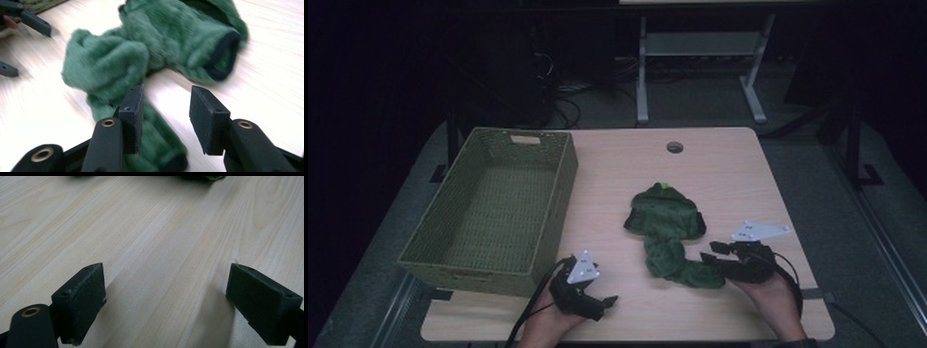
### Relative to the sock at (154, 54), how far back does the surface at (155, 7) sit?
2.7 centimeters

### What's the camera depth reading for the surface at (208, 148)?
7.7 centimeters

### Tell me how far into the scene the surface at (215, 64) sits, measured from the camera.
15.5 centimeters

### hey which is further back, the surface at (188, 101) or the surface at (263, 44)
the surface at (263, 44)

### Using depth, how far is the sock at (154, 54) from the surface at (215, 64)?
6.3 centimeters

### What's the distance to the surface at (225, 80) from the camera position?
17.7 centimeters

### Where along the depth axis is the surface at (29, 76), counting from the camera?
21.0 centimeters

